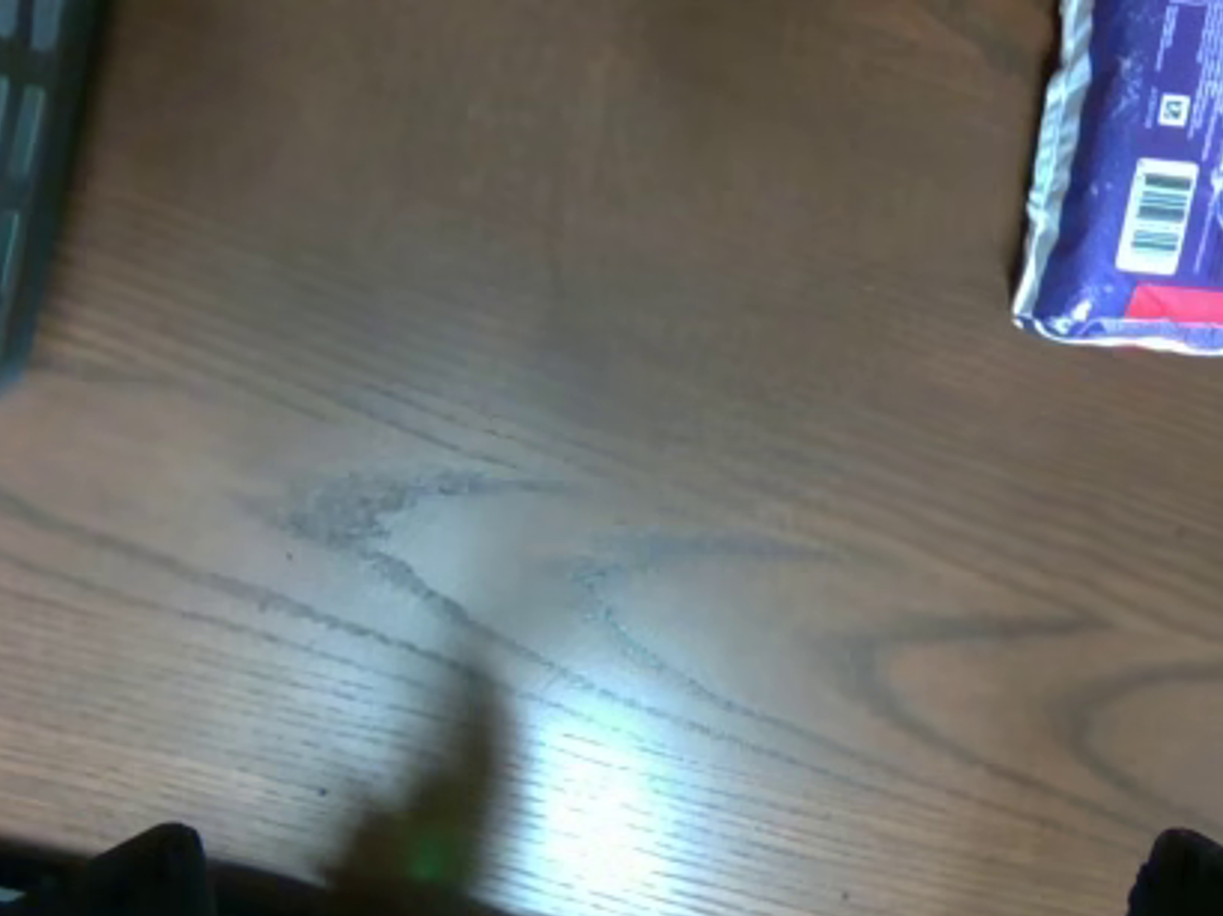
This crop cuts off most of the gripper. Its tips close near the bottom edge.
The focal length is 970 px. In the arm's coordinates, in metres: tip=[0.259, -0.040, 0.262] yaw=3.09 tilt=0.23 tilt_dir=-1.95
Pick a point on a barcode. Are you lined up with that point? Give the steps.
Barcode: pixel (1167, 177)
Where the gripper would land: (607, 457)
Gap right in the picture ≈ 0.168 m
Gap up in the picture ≈ 0.096 m
Picture right, in the arm's axes = (cos(yaw), sin(yaw)) = (cos(3.09), sin(3.09)) = (-0.999, 0.052)
Picture up, in the arm's axes = (-sin(yaw), cos(yaw)) = (-0.052, -0.999)
Move = gap right · picture right + gap up · picture up = 0.168 · (-0.999, 0.052) + 0.096 · (-0.052, -0.999) = (-0.173, -0.087) m
Goal = tip + move = (0.259, -0.040) + (-0.173, -0.087) = (0.086, -0.127) m
Distance to move = √((-0.173)² + (-0.087)²) = 0.194 m
Lined up (within 0.02 m)? 0.194 ≥ 0.02, so no
